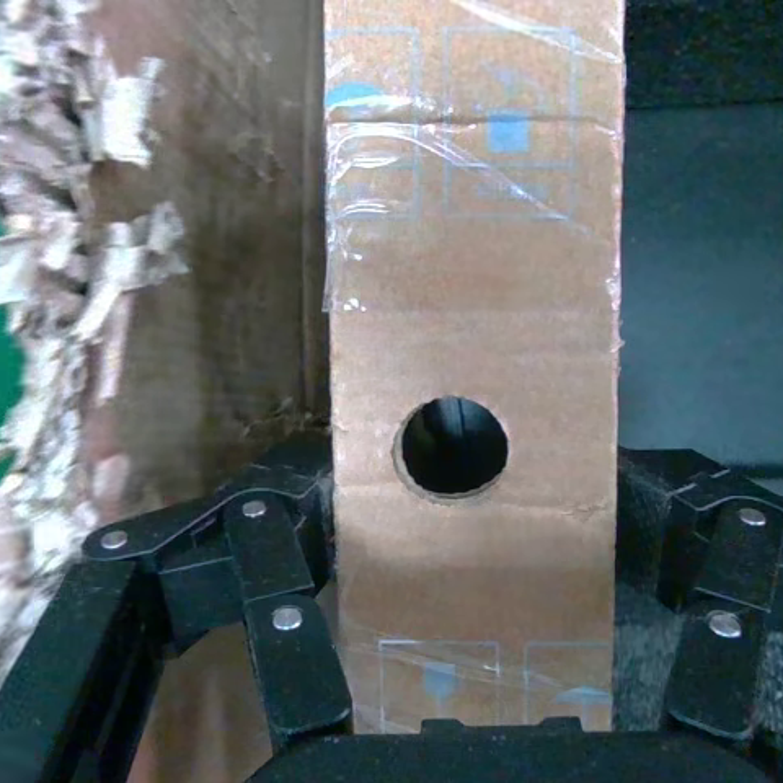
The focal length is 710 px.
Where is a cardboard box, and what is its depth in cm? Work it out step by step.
Position in the image: (472, 85)
Edge pixels: (331, 366), (615, 366)
Size in the image = 615 - 331 = 284 px
True size ≈ 4.9 cm
Depth = focal length * true size / size in the image = 710 * 4.9 / 284 = 12.3 cm
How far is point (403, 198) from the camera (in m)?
0.12
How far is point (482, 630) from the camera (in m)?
0.13
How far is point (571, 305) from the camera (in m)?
0.12
